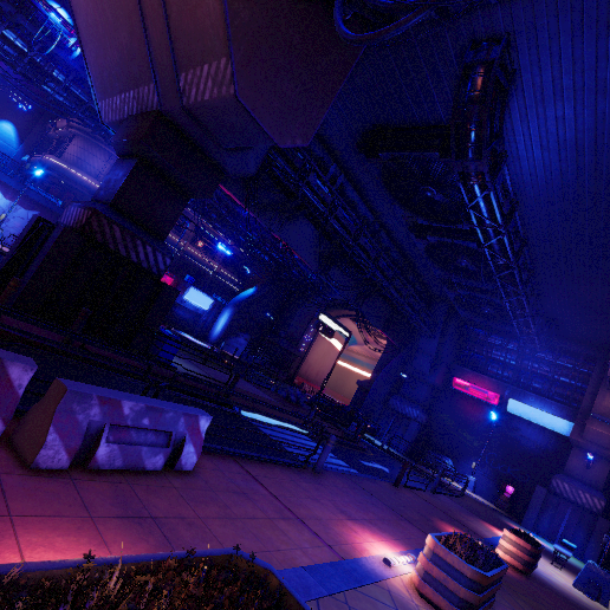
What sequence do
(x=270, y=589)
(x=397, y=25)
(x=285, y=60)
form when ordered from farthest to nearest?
1. (x=285, y=60)
2. (x=397, y=25)
3. (x=270, y=589)

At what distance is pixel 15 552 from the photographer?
2.99m

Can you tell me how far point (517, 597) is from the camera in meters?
7.94

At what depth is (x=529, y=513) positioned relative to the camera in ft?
73.8

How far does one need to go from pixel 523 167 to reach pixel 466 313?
15150 millimetres

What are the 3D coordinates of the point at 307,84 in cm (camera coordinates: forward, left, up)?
(1091, -12, 613)

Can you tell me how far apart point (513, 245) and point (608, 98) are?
5.58 meters

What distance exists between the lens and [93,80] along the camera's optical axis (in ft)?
52.2

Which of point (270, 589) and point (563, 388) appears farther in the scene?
point (563, 388)

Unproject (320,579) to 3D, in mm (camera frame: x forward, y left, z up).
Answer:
(4672, -213, -3526)

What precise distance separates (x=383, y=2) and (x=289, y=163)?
900cm

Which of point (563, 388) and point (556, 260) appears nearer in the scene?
point (556, 260)

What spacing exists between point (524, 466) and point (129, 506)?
30.7 m

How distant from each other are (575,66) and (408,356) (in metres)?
26.8

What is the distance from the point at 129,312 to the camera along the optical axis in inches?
517

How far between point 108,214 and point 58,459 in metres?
9.99

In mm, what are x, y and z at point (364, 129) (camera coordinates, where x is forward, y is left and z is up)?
(16776, -2661, 7622)

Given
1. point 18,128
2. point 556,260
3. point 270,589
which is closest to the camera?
point 270,589

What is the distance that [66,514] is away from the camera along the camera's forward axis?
3692 millimetres

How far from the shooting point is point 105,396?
4.71 metres

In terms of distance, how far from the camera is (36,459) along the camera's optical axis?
414 centimetres

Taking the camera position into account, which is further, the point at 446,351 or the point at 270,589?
the point at 446,351

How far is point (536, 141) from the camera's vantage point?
12.6 m
